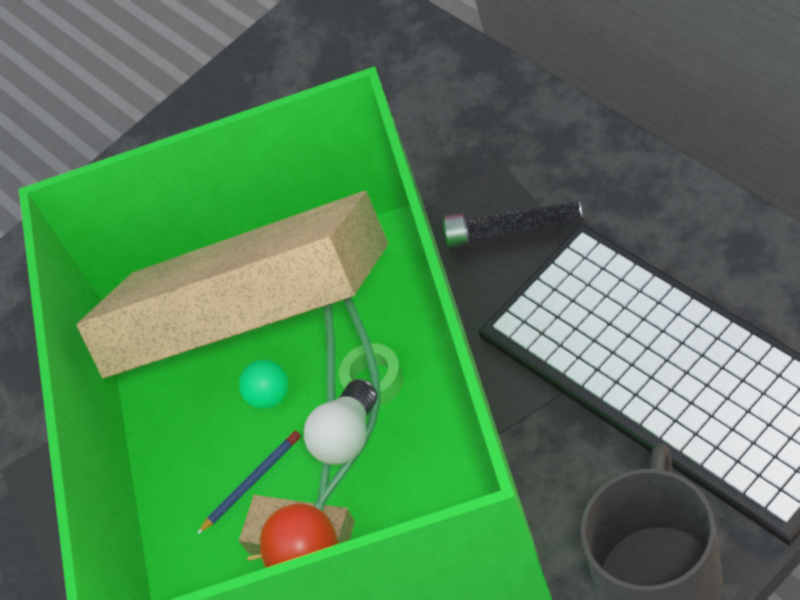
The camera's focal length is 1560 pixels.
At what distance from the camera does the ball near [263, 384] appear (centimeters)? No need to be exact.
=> 125
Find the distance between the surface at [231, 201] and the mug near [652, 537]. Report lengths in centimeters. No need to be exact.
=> 45
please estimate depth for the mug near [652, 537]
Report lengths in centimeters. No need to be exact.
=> 114
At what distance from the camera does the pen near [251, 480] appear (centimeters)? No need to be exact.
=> 123
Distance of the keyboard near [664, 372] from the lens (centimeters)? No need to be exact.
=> 119
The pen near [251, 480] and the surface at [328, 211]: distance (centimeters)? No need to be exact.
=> 22
